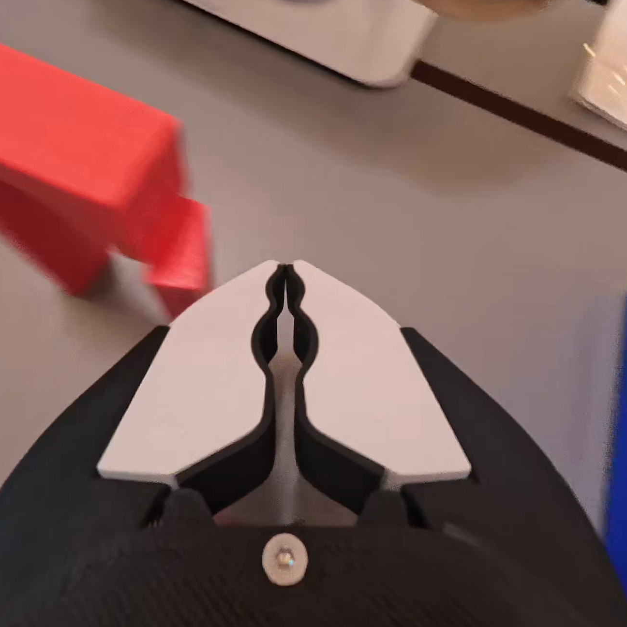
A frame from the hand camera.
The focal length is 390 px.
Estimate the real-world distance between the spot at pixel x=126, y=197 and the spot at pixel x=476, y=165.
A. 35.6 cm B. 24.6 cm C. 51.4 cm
B. 24.6 cm
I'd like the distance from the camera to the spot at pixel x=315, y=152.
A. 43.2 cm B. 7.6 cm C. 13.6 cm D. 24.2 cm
D. 24.2 cm
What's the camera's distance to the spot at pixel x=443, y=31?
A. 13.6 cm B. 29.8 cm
B. 29.8 cm
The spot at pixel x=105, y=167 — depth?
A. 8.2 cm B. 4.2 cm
A. 8.2 cm
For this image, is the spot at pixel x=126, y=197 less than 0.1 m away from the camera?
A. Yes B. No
A. Yes
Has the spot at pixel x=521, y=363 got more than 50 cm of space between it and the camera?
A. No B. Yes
A. No
